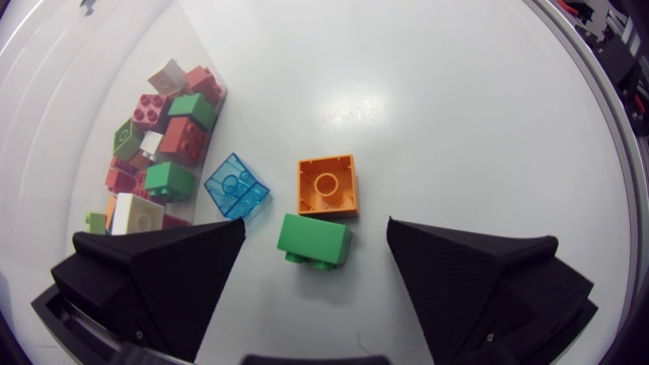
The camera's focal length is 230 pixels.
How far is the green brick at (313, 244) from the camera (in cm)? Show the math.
Real size: about 2.1 cm
Edges: (310, 262), (319, 219)
Size in pixels = sqrt((319 - 310)^2 + (262 - 219)^2) = 44 px
Depth = focal length * real size / size in pixels = 230 * 2.1 / 44 = 11.0 cm
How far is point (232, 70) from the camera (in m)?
0.224
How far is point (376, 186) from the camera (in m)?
0.139
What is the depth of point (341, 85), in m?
0.176
